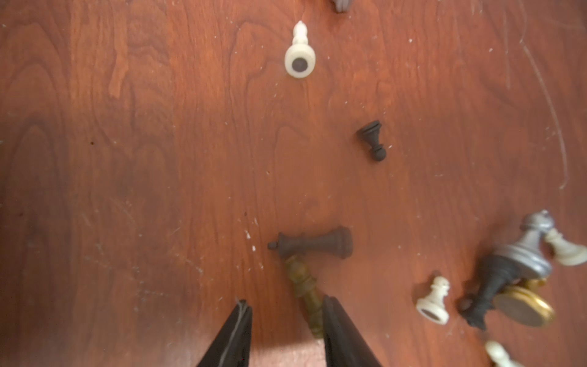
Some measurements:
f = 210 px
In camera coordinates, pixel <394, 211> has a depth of 13.8 cm.
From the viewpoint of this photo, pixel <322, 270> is 12.9 cm away.
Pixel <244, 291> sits 12.3 cm from the camera.
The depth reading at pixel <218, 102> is 13.7 cm.
